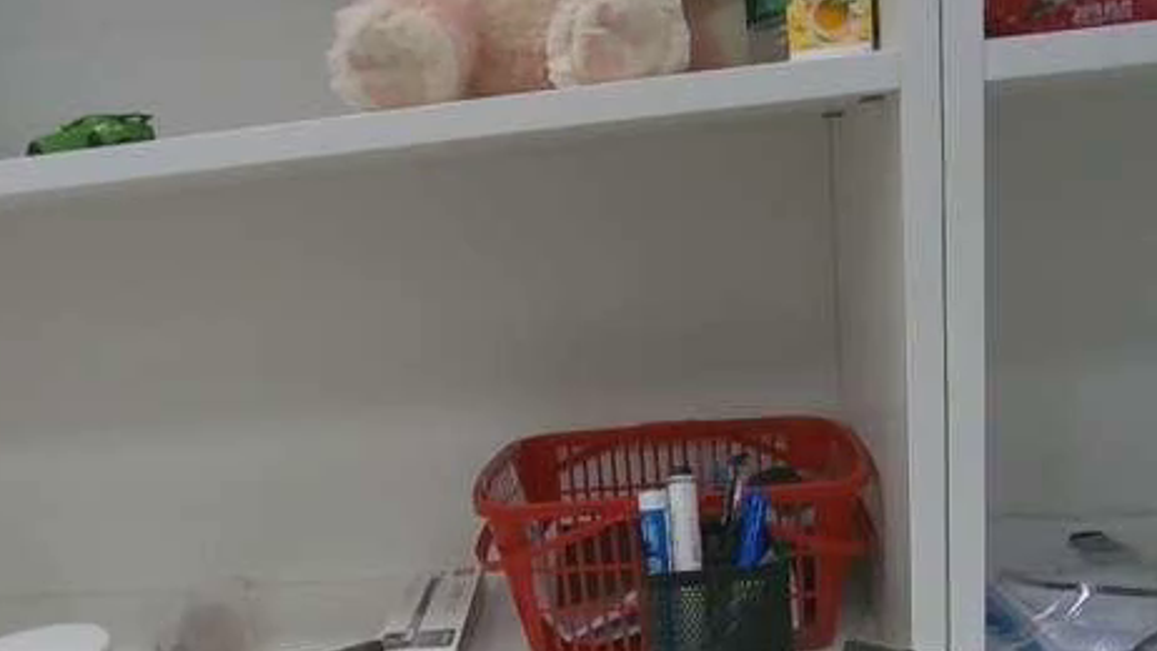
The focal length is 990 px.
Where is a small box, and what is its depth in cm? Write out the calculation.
Pixel: (429, 627)
Opposite edges: (386, 627), (472, 627)
Size in pixels = 472 - 386 = 86 px
Real size ~ 5.9 cm
Depth = focal length * real size / size in pixels = 990 * 5.9 / 86 = 67.9 cm
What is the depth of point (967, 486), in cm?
50.3
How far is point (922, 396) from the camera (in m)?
0.494
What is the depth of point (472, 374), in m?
0.763
